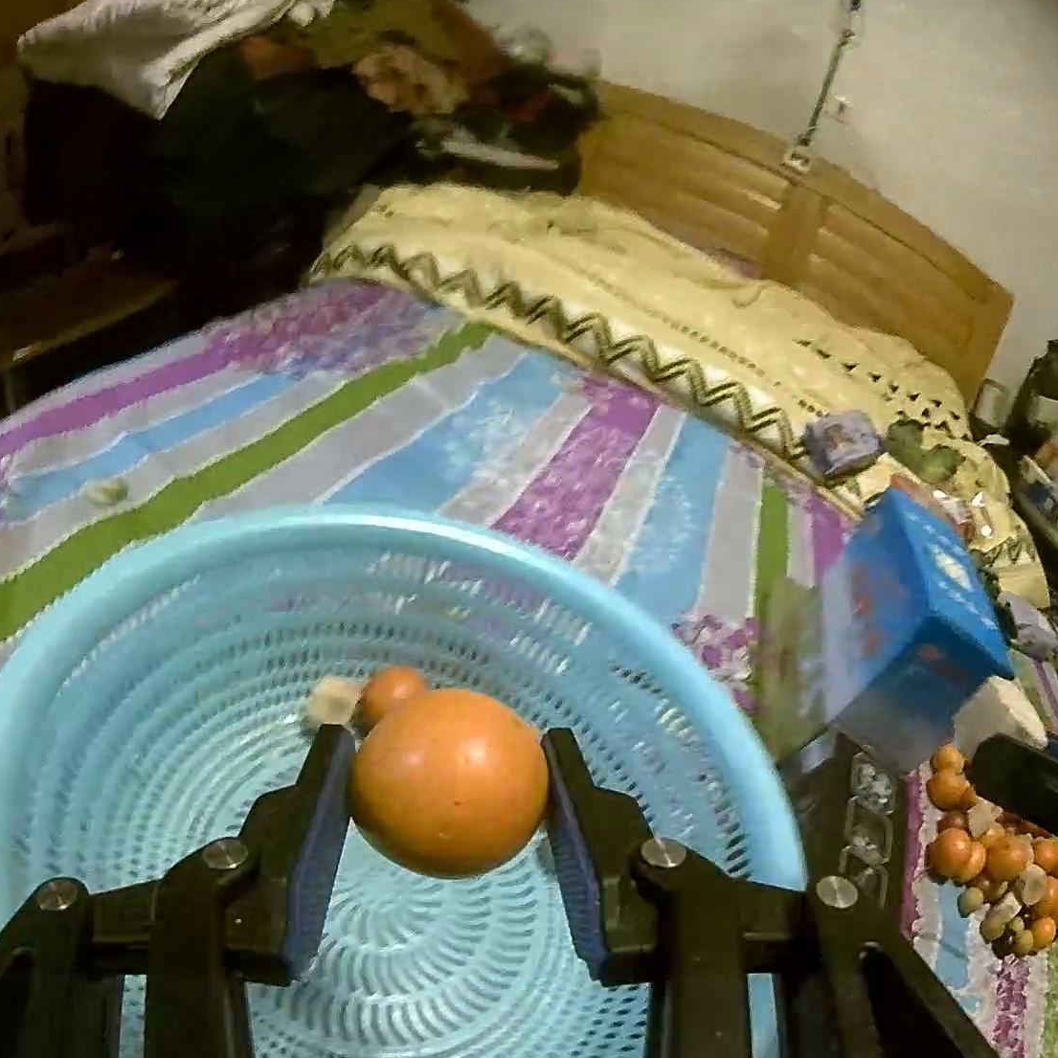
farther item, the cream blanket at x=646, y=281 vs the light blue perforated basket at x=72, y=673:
the cream blanket
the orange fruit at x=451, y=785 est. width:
4 cm
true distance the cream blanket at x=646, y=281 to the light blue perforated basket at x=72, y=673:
111 cm
